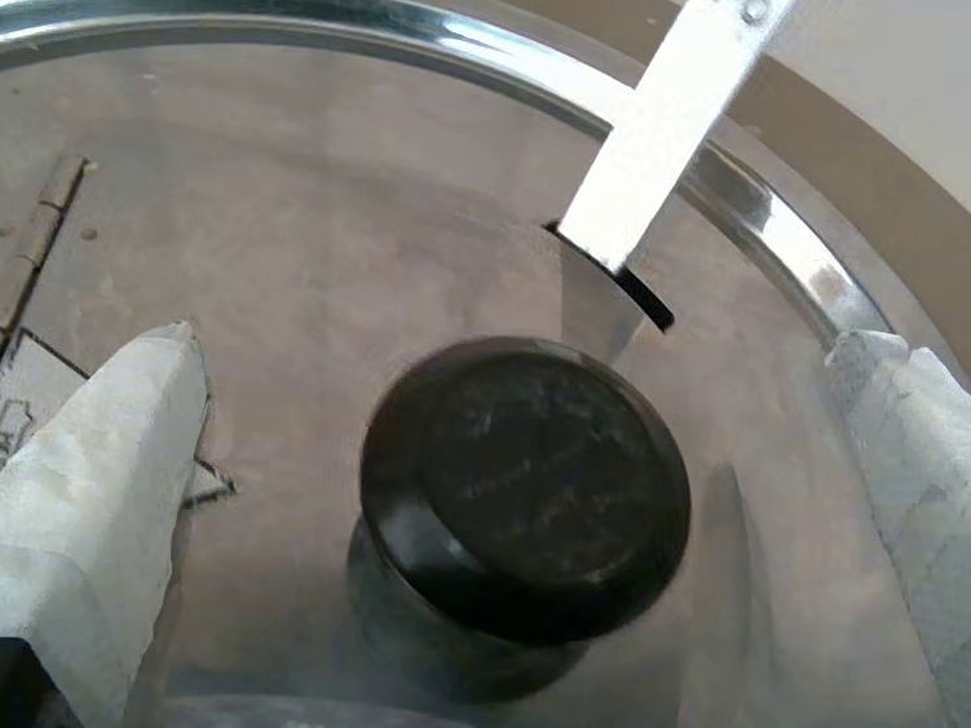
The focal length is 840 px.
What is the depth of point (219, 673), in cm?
11.3
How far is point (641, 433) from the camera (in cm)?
11.3
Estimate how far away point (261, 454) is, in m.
0.127
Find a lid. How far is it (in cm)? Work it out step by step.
Location: (524, 475)
Endpoints: (407, 372), (644, 610)
Span in the image = √((644 - 407)² + (610 - 372)²) = 336 px
Physical span ≈ 4.4 cm
Distance = focal length × physical span / span in the image = 840 × 4.4 / 336 = 11.0 cm
